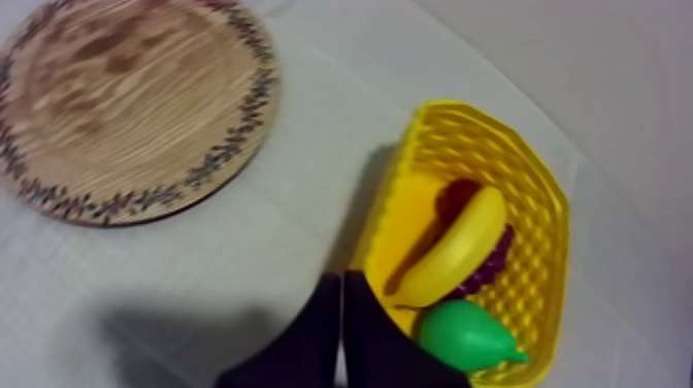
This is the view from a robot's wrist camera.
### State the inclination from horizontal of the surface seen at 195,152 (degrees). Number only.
9

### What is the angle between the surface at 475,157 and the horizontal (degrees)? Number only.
84

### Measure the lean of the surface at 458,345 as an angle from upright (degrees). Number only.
49

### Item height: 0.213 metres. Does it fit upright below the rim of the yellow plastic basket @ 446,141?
no

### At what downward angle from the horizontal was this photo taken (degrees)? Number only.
59

